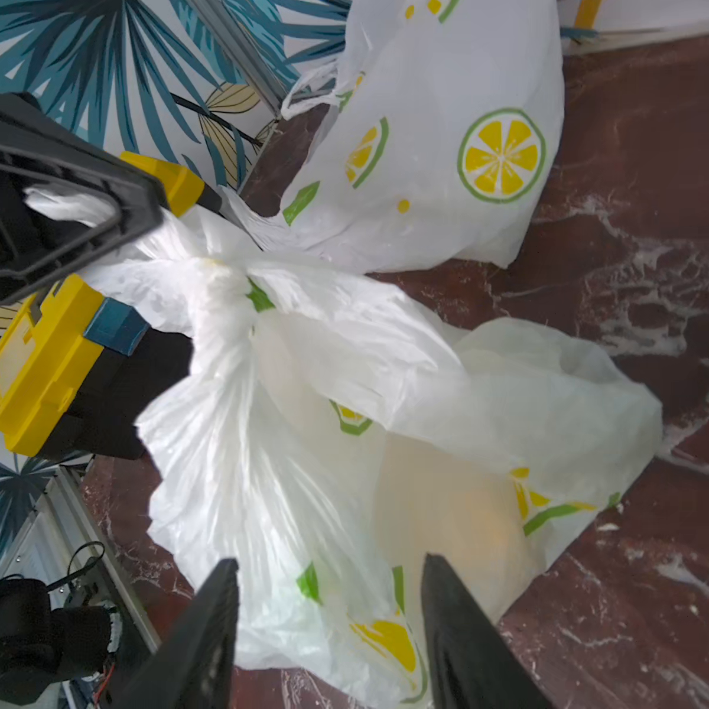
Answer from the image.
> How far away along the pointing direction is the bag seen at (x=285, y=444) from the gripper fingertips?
~4.1 centimeters
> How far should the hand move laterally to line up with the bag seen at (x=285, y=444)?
Left by 1.5 centimeters
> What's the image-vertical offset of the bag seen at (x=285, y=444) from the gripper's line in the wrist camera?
Up by 0.4 centimeters
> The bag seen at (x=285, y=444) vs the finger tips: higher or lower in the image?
Higher
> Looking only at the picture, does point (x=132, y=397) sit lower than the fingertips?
No
